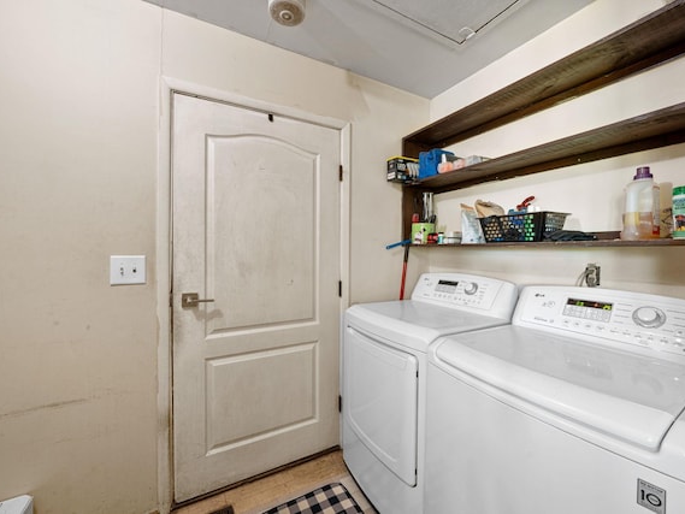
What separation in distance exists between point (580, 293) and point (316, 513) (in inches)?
60.5

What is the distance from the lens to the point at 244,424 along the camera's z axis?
5.45 feet

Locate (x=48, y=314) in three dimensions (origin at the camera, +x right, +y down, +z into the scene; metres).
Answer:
(-1.18, 0.23, 1.29)

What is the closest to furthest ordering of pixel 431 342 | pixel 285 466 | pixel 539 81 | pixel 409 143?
1. pixel 431 342
2. pixel 539 81
3. pixel 285 466
4. pixel 409 143

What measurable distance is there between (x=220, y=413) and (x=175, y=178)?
1.19 meters

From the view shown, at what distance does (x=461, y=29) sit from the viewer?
1515 mm

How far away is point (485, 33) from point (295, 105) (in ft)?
3.41

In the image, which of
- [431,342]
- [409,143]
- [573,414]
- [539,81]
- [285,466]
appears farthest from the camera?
[409,143]

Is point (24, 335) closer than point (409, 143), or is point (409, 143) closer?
point (24, 335)

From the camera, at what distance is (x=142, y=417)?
145 centimetres

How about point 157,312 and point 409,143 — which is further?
point 409,143

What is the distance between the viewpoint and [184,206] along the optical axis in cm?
151

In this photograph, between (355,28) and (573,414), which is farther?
(355,28)

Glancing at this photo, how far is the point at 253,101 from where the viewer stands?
1.64 meters

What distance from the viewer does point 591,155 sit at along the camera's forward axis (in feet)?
4.51

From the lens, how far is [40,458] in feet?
4.20

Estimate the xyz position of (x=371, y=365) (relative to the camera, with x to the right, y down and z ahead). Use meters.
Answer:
(0.14, 0.51, 1.45)

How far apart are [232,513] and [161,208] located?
1.46 meters

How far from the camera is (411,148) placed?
7.05 feet

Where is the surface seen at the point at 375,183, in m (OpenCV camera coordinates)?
(0.22, -0.48, 2.03)

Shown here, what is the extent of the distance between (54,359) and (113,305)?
0.28 metres

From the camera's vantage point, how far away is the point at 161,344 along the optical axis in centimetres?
147

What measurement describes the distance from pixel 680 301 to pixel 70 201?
2.27 meters
